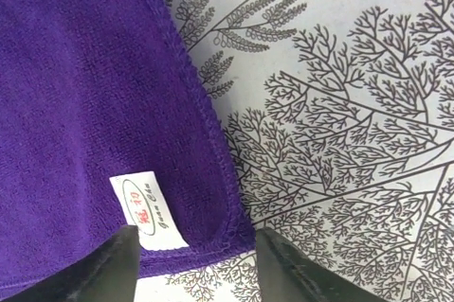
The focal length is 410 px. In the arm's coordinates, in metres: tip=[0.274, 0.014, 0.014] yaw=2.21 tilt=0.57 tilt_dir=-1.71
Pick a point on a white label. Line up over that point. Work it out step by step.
White label: at (137, 191)
Spot straight below the gripper: (201, 226)
Offset right in the image ≈ -0.025 m
Offset up in the image ≈ 0.010 m
Image right, in the arm's axes = (cos(yaw), sin(yaw)) = (cos(2.21), sin(2.21)) = (-0.597, 0.803)
Image up, in the arm's axes = (-sin(yaw), cos(yaw)) = (-0.803, -0.597)
Move = offset right × image right + offset up × image up = -0.025 × (-0.597, 0.803) + 0.010 × (-0.803, -0.597) = (0.007, -0.026) m
Target = tip + move = (0.274, 0.014) + (0.007, -0.026) = (0.281, -0.012) m
Distance to move = √(0.007² + (-0.026)²) = 0.027 m
Lined up already (within 0.02 m)? 0.027 ≥ 0.02, so no
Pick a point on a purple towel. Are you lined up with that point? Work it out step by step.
Purple towel: at (18, 94)
Spot straight below the gripper: (201, 226)
Offset right in the image ≈ -0.081 m
Offset up in the image ≈ 0.040 m
Image right, in the arm's axes = (cos(yaw), sin(yaw)) = (cos(2.21), sin(2.21)) = (-0.597, 0.803)
Image up, in the arm's axes = (-sin(yaw), cos(yaw)) = (-0.803, -0.597)
Move = offset right × image right + offset up × image up = -0.081 × (-0.597, 0.803) + 0.040 × (-0.803, -0.597) = (0.016, -0.089) m
Target = tip + move = (0.274, 0.014) + (0.016, -0.089) = (0.290, -0.075) m
Distance to move = √(0.016² + (-0.089)²) = 0.090 m
Lined up (within 0.02 m)? 0.090 ≥ 0.02, so no
